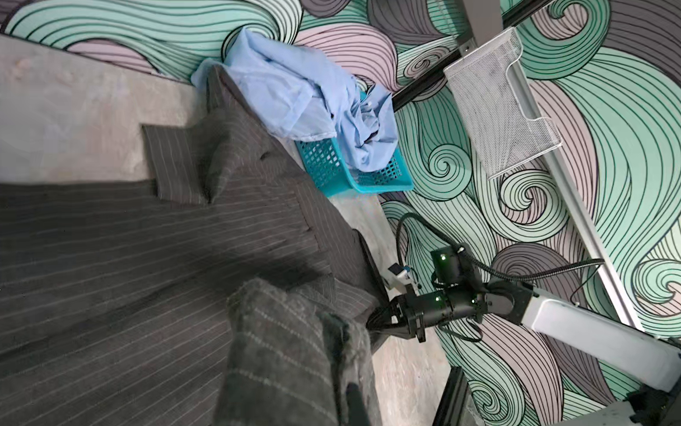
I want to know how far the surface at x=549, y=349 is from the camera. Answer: Around 75.8 cm
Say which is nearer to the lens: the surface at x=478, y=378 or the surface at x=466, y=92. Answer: The surface at x=466, y=92
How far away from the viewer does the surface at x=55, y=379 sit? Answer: Around 21.8 cm
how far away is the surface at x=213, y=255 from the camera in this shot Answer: Around 37.3 cm
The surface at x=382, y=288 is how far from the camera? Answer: Around 64.0 cm
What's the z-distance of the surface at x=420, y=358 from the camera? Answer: Around 69.0 cm
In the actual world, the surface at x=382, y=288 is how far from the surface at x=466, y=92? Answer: Around 48.1 cm
